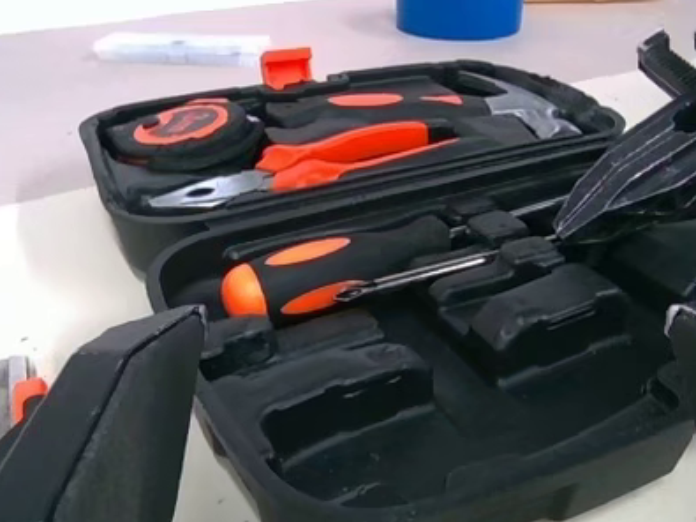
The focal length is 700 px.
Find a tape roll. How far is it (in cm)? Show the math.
Location: (427, 2)
Edge pixels: (397, 3), (522, 3)
Size in the image = 522 − 397 = 125 px
Real size ≈ 10.9 cm
Depth = focal length × real size / size in the image = 700 × 10.9 / 125 = 61.0 cm
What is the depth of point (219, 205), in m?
0.26
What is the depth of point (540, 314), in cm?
20.3
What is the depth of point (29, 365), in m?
0.21
